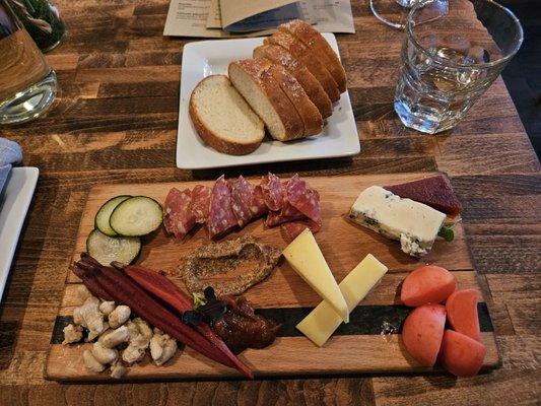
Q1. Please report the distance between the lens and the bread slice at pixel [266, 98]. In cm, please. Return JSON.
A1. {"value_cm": 64.3}

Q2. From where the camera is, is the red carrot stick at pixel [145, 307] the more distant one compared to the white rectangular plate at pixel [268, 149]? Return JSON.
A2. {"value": false}

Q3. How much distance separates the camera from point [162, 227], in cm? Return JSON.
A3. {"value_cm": 60.8}

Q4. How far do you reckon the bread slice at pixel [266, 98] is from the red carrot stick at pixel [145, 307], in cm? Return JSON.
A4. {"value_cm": 23.6}

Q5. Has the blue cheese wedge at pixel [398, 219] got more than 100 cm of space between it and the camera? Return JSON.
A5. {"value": false}

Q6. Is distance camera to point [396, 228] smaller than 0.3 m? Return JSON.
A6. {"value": false}

